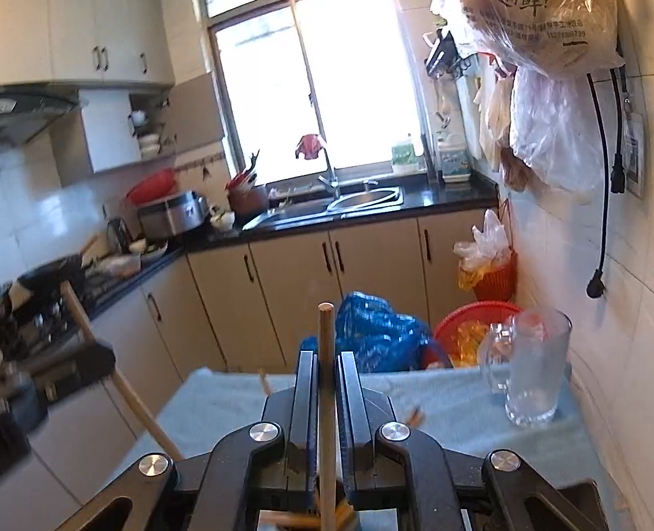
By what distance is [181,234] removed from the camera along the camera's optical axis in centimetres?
167.4

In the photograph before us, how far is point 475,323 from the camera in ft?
2.980

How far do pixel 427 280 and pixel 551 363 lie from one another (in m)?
1.105

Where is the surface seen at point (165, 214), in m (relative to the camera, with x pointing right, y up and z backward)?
(-0.770, 0.243, -1.561)

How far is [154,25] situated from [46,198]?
1.223 metres

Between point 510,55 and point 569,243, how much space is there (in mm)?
456

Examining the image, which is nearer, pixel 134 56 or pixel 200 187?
pixel 134 56

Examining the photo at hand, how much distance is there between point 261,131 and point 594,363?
201.2 cm

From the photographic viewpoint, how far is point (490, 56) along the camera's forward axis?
603mm

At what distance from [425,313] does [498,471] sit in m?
1.513

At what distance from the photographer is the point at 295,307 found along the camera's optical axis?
64.24 inches

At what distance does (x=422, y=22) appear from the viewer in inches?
59.62

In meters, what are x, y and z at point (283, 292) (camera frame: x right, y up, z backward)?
(-0.197, -0.126, -1.616)

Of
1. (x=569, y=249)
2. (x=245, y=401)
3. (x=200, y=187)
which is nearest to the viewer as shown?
(x=245, y=401)

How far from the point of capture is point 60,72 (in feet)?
3.320

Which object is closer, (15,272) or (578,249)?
(578,249)

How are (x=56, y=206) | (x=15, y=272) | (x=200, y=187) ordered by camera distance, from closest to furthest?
(x=15, y=272) < (x=56, y=206) < (x=200, y=187)

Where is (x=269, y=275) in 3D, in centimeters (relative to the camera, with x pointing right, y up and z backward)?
(-26.0, -4.3, -159.5)

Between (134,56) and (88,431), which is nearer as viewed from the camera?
(88,431)

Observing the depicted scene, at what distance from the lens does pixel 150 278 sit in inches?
54.39

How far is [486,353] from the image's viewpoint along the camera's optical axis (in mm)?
440

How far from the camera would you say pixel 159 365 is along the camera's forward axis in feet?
4.466

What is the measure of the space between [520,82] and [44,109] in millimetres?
1461
